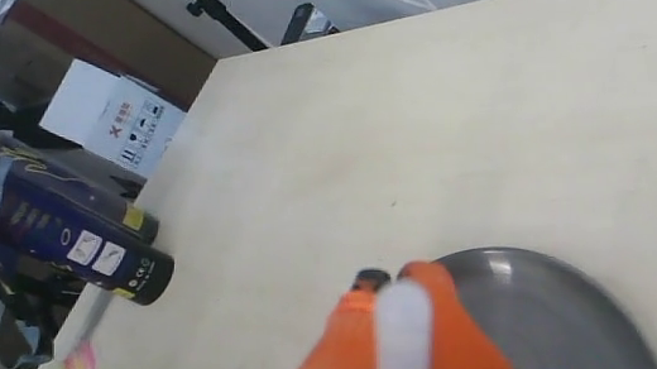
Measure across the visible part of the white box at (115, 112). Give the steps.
Actual size ≈ 21.0 cm
Edges: (93, 155), (133, 80)
Size in the image = √((133 - 93)² + (155 - 80)²) = 85 px
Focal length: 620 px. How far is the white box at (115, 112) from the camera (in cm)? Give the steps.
Depth = focal length × actual size / size in the image = 620 × 21.0 / 85 = 153.2 cm
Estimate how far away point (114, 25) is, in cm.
172.0
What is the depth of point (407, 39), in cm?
68.6
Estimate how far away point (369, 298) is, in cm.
10.2
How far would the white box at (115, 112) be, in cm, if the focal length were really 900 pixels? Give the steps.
Depth = focal length × actual size / size in the image = 900 × 21.0 / 85 = 222.4 cm
